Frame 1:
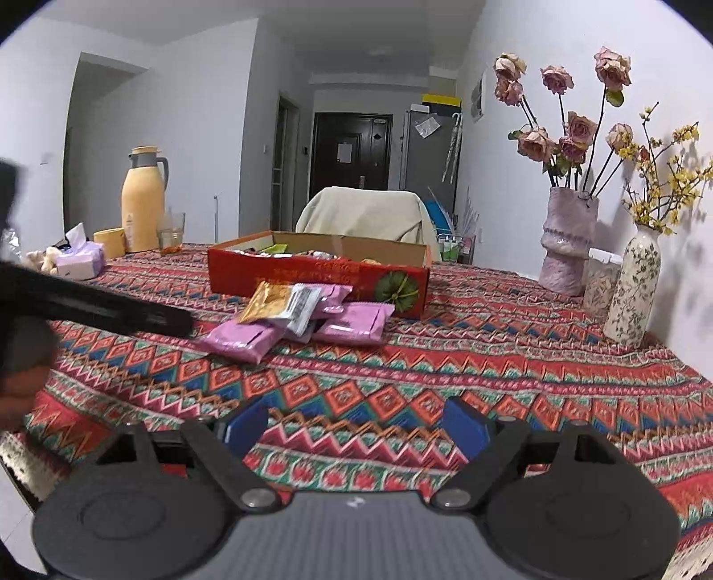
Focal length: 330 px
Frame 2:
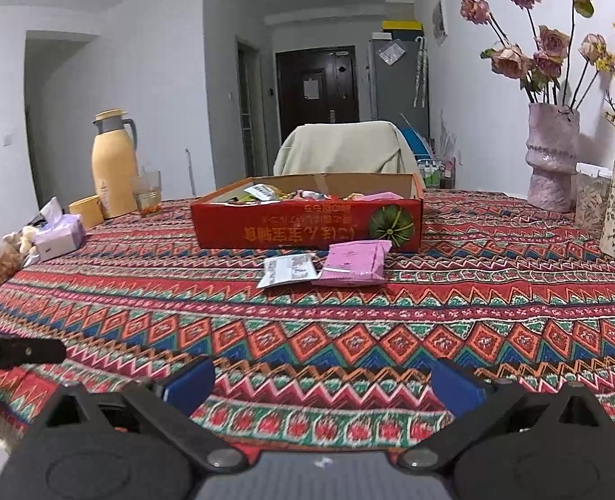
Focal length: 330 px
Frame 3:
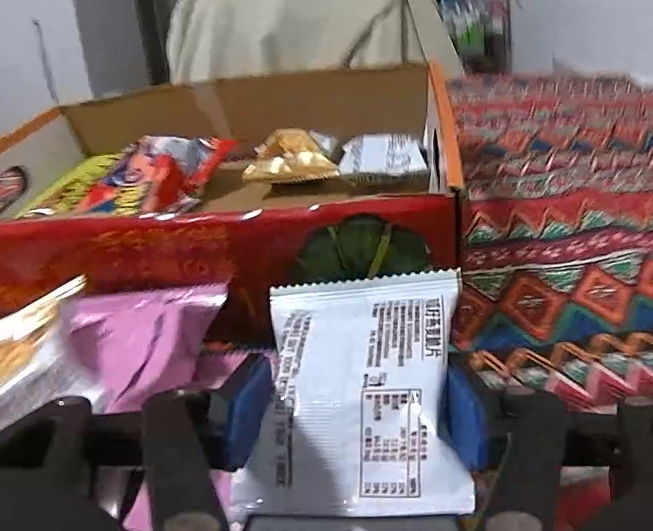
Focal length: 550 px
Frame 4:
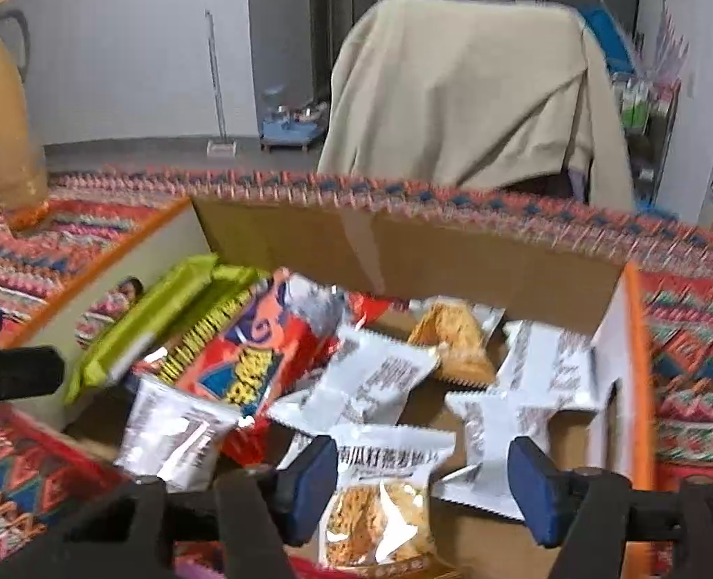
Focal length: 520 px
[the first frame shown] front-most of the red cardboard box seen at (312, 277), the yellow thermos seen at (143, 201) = The red cardboard box.
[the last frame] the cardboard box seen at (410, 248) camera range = 332mm.
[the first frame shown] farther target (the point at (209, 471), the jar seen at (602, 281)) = The jar seen at (602, 281).
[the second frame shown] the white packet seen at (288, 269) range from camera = 355mm.
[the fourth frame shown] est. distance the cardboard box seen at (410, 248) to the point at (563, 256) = 98mm.
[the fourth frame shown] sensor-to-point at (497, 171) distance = 985mm.
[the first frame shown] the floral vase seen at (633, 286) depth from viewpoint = 359mm.
